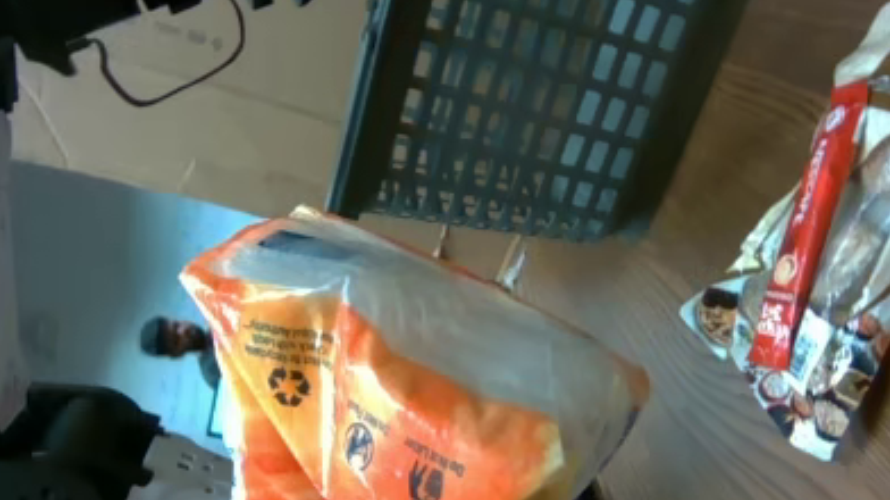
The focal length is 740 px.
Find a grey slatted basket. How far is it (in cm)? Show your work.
Position in the image: (550, 26)
Edge pixels: (364, 39), (712, 76)
Apparent size = sqrt((712 - 364)**2 + (76 - 39)**2) = 350 px
Actual size ~ 28.1 cm
Depth = focal length * actual size / apparent size = 740 * 28.1 / 350 = 59.4 cm
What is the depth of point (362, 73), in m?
0.544
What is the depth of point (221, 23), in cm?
85.5
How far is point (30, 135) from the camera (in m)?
0.869
